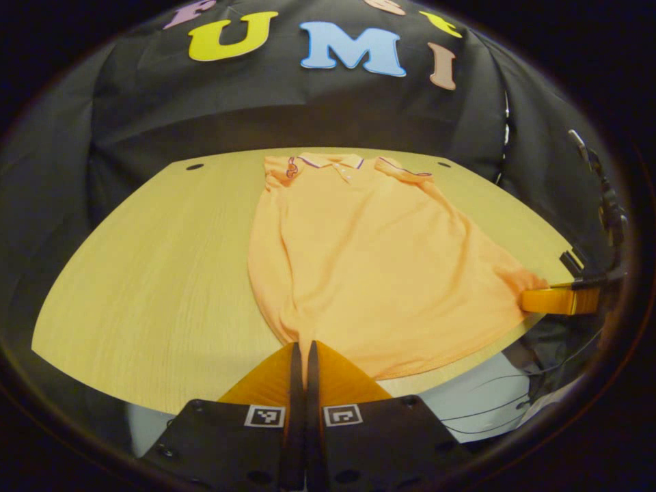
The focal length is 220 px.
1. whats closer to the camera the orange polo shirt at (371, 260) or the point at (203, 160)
The orange polo shirt at (371, 260).
